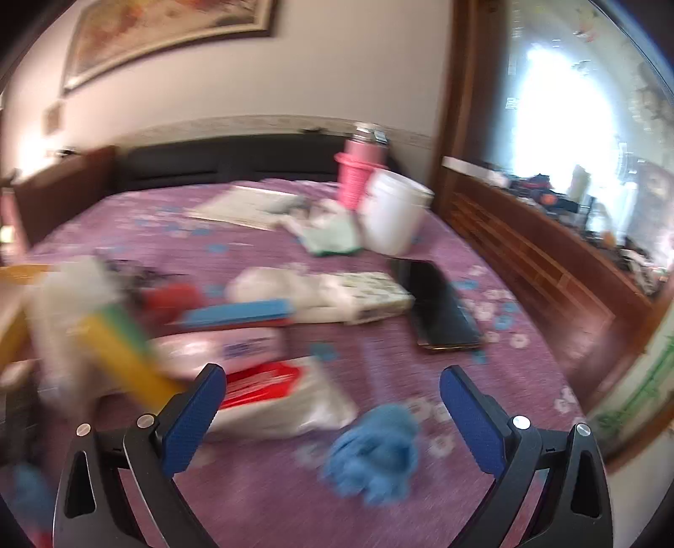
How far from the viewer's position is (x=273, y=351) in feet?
0.507

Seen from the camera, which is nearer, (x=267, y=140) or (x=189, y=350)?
(x=189, y=350)

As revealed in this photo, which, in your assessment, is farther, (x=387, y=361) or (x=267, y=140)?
(x=267, y=140)

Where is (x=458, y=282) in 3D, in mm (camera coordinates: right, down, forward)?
(165, -12, 314)

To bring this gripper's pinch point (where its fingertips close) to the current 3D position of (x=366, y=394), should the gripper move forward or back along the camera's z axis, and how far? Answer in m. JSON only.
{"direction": "forward", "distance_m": 0.053}

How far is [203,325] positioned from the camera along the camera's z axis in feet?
0.553

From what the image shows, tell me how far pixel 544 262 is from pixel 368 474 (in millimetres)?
869

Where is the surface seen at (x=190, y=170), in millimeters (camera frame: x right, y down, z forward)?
(-827, -697, 1217)

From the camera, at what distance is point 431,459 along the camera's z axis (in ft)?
0.460

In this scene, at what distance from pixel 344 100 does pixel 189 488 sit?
5.924 feet

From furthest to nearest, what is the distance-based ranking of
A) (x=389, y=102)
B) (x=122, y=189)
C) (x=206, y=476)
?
1. (x=389, y=102)
2. (x=122, y=189)
3. (x=206, y=476)

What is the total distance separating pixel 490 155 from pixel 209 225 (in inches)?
57.37

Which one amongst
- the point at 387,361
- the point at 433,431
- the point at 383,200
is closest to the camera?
the point at 433,431

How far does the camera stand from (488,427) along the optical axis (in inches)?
2.55

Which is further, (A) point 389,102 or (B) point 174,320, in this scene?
(A) point 389,102

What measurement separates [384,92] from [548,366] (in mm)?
1774

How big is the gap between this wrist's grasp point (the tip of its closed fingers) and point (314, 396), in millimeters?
25

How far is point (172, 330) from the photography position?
0.176 metres

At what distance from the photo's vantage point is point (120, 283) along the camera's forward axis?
0.166 meters

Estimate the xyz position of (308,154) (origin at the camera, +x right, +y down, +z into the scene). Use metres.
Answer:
(-0.137, -0.772, 1.324)

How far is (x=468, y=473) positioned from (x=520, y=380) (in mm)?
114

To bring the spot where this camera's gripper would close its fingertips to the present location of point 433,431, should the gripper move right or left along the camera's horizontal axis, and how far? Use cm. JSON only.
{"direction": "right", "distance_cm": 7.2}

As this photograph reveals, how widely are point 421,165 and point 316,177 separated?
31.73 inches

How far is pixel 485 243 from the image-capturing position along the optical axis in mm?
921

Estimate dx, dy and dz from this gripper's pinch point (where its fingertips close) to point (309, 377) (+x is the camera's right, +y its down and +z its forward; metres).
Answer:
(-0.014, 0.012, 0.010)

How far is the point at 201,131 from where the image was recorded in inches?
50.37

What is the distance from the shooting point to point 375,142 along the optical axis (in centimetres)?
43.3
